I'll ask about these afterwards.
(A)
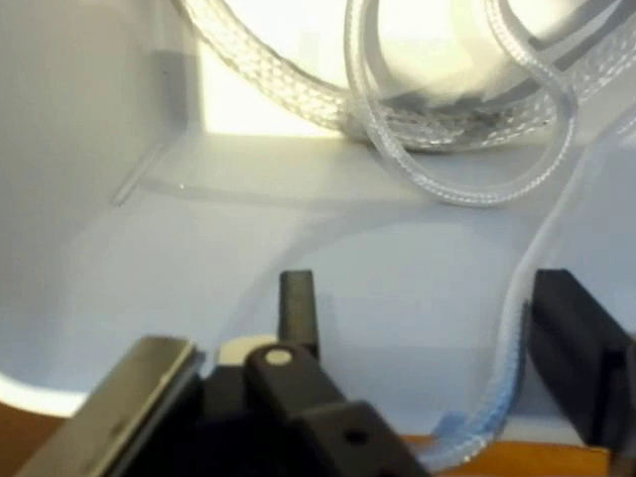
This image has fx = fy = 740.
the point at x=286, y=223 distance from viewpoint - 22.4 cm
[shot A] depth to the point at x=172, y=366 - 11.5 cm
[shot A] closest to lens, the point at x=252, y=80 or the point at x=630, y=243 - the point at x=630, y=243
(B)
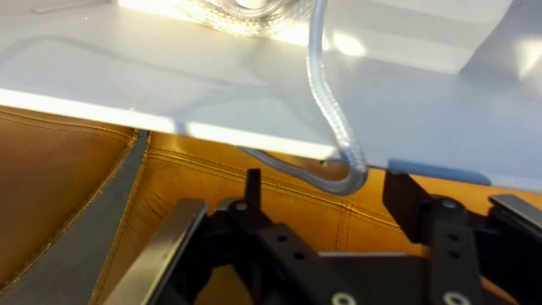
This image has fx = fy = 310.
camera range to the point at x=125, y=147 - 26.9 cm
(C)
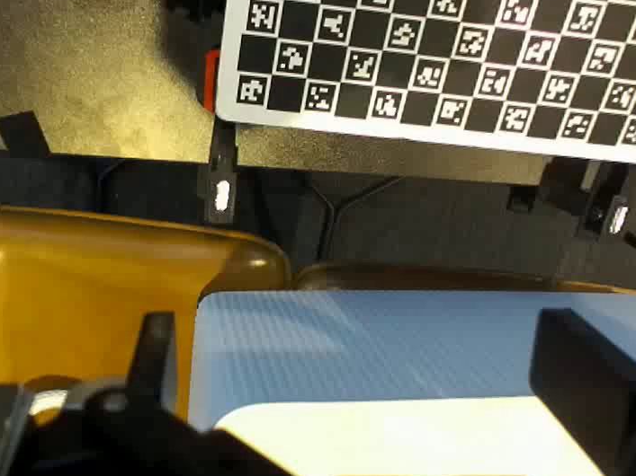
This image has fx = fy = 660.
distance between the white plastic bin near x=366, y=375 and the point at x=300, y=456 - 5.6 cm
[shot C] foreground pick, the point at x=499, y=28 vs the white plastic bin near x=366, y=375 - the white plastic bin near x=366, y=375
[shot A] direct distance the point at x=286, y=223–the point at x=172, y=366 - 11.2 cm
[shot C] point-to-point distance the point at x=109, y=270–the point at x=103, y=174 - 70.9 cm
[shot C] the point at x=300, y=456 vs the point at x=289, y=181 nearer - the point at x=300, y=456
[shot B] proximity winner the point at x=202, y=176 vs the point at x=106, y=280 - the point at x=106, y=280
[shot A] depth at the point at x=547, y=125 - 28.0 cm
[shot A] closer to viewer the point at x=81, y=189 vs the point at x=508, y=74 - the point at x=81, y=189
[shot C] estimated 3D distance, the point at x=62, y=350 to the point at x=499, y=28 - 37.3 cm
